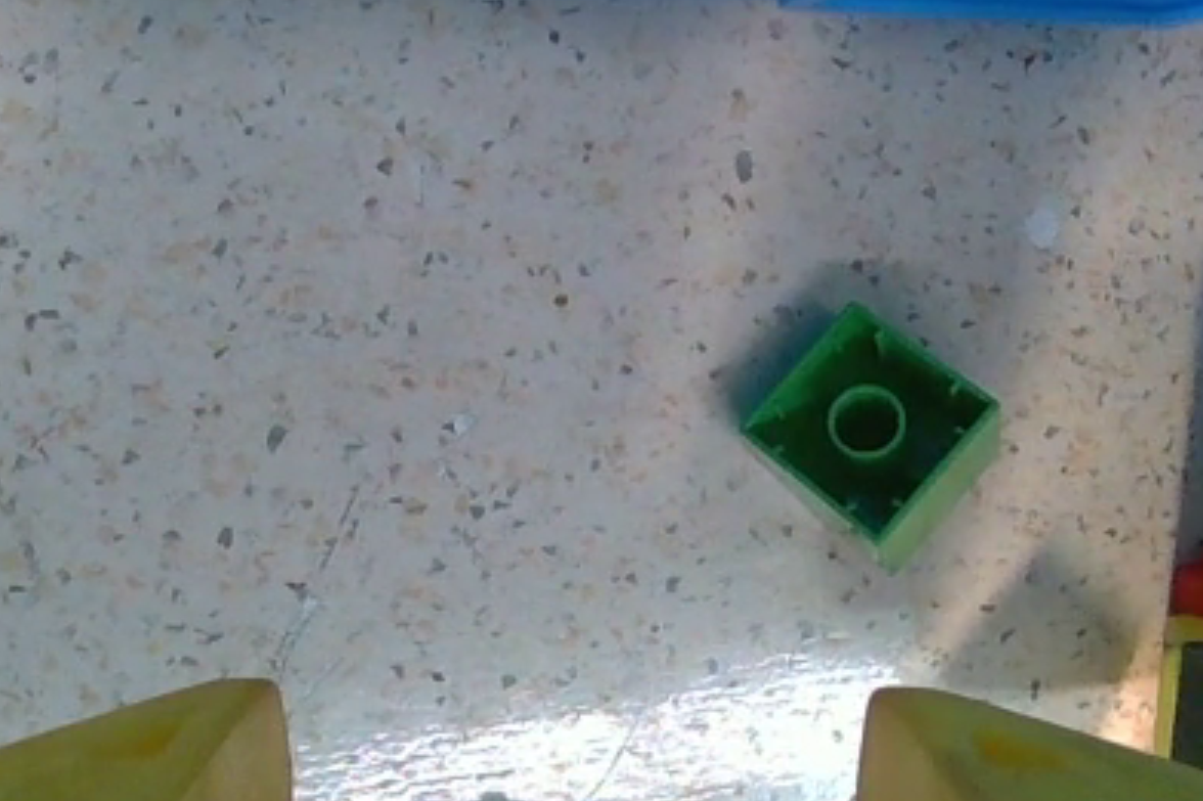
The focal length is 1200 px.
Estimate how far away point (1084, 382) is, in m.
0.238
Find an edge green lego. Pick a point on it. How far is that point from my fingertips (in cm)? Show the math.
Where the fingertips would meet: at (571, 750), depth ≈ 9.3 cm
Edge green lego: at (873, 428), depth ≈ 20.9 cm
Ahead = object depth - fingertip depth = 20.9 - 9.3 = 11.6 cm
Right of the fingertips ≈ 5.4 cm
Down from the fingertips ≈ -1.4 cm
Distance = √(ahead² + right² + down²) = √(11.6² + 5.4² + (-1.4)²) = 12.9 cm
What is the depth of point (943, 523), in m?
0.234
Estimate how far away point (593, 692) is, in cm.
22.0
